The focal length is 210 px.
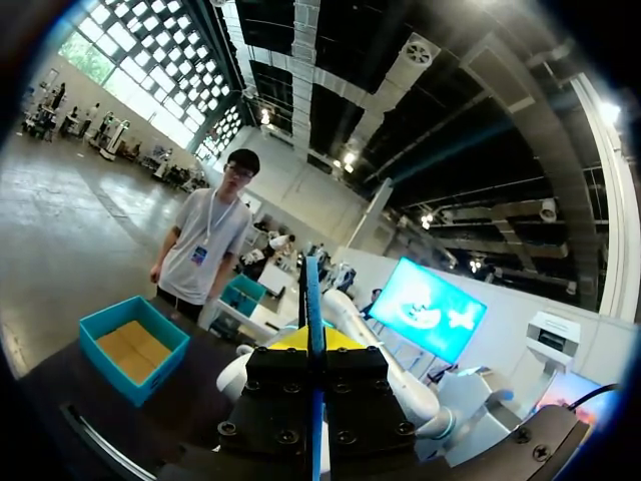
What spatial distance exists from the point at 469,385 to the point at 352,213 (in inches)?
294.12

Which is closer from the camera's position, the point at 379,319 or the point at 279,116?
the point at 379,319

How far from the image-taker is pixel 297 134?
6.679 m

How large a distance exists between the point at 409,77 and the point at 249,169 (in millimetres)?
3210

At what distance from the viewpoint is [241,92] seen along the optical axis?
607.9 centimetres

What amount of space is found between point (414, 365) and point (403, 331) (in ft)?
5.613

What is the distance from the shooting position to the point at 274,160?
7.729 meters

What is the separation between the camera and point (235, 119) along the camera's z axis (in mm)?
7243

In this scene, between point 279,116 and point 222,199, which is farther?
point 279,116

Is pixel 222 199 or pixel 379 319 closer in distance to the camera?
pixel 222 199

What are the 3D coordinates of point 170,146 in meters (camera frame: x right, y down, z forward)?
(-5.391, -3.588, 5.697)

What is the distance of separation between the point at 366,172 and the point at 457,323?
6261 millimetres

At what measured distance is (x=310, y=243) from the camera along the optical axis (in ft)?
24.337

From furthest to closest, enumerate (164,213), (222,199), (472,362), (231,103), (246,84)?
(231,103), (246,84), (164,213), (472,362), (222,199)

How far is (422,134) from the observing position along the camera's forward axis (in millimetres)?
3843

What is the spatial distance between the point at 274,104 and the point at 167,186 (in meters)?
4.807

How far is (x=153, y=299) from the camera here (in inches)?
33.89

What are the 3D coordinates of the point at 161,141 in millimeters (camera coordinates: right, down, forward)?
(-5578, -3677, 5299)

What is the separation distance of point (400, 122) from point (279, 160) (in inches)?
199.78

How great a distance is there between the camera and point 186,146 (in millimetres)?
6166

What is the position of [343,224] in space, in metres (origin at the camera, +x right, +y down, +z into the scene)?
(0.873, -0.741, 7.637)

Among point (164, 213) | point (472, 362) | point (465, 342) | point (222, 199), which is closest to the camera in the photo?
point (222, 199)

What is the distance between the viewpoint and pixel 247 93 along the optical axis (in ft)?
18.420
